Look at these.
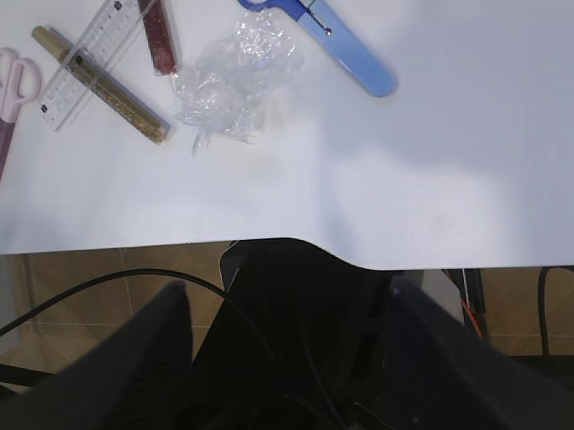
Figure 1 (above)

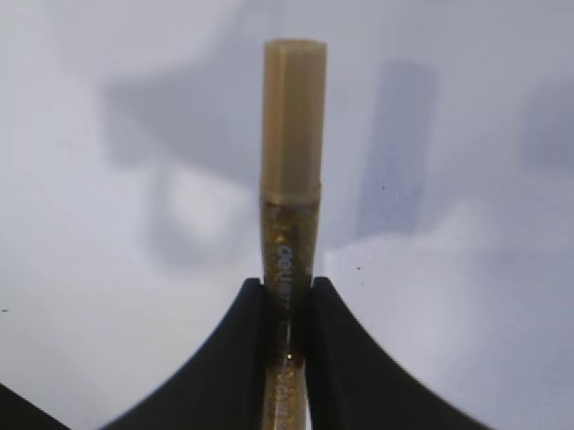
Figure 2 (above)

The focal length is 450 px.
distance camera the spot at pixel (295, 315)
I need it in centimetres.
10.9
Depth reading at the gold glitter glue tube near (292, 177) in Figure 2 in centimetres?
9.2
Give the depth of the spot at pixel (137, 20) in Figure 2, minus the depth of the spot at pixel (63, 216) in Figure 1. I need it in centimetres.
-25.7
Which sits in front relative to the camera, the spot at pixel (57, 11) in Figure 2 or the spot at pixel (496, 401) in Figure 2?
spot at pixel (57, 11) in Figure 2
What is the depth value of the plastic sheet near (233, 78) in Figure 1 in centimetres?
29.1
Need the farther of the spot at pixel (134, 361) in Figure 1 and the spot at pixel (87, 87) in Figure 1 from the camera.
spot at pixel (87, 87) in Figure 1
